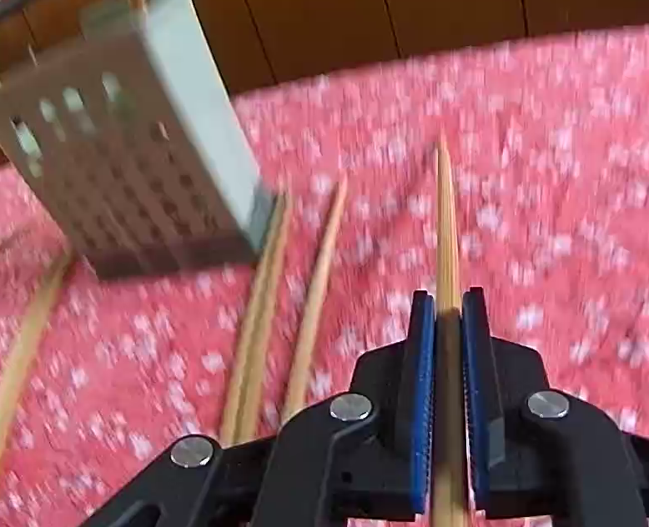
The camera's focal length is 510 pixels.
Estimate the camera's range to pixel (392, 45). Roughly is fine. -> From the lens, pixel (392, 45) is about 1.37 m away.
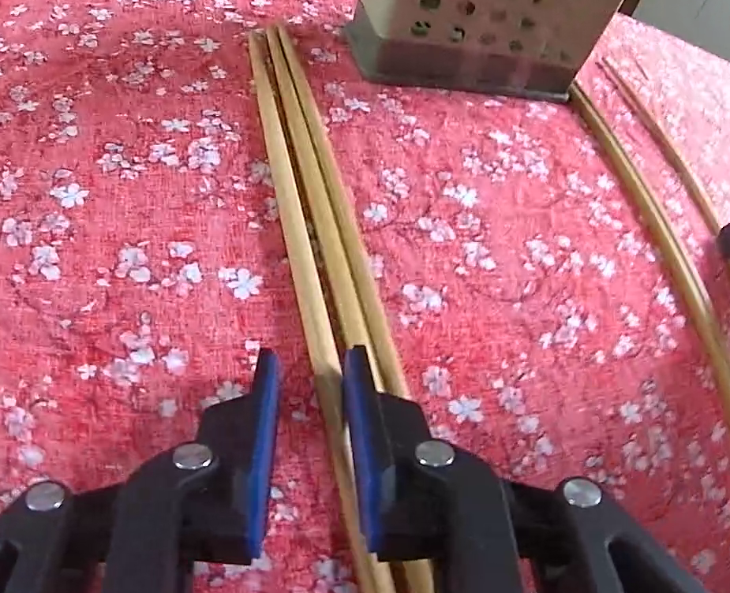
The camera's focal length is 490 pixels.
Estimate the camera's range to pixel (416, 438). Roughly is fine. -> From the lens, pixel (416, 438) is about 0.09 m away.
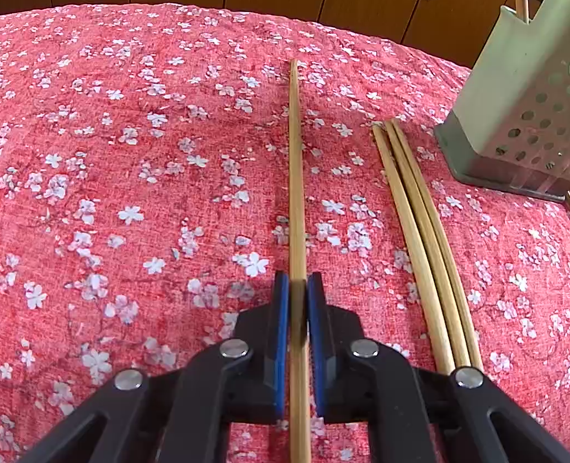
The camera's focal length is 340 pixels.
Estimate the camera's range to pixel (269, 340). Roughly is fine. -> From the lens, pixel (269, 340) is about 0.09 m away.
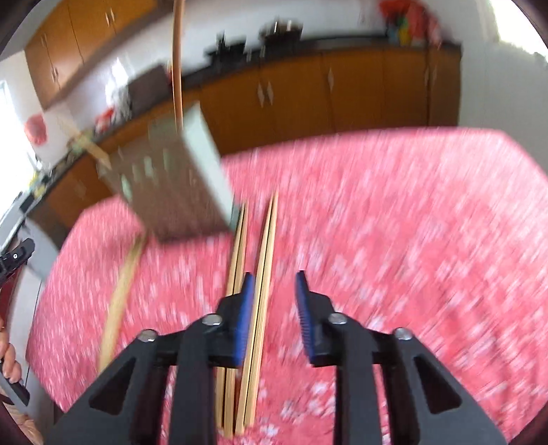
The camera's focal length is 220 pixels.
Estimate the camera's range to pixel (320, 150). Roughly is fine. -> From the lens, pixel (320, 150) is about 0.36 m away.
